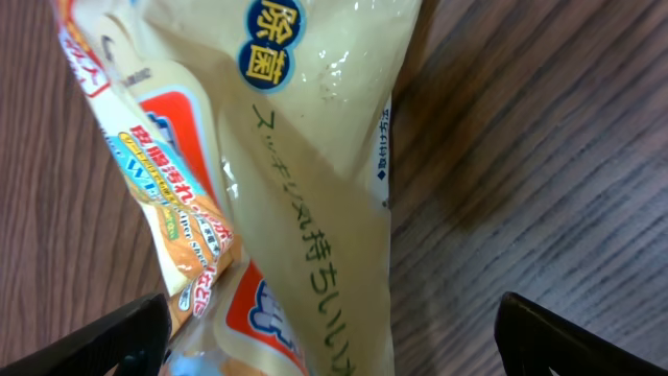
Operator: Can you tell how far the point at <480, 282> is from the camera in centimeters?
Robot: 12.3 cm
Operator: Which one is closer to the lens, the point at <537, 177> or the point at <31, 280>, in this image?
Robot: the point at <537, 177>
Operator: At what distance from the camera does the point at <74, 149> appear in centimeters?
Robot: 15.4 cm
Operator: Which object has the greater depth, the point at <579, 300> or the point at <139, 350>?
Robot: the point at <579, 300>
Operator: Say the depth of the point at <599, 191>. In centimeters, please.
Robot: 10.3 cm
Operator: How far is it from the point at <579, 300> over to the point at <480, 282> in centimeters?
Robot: 3.2 cm
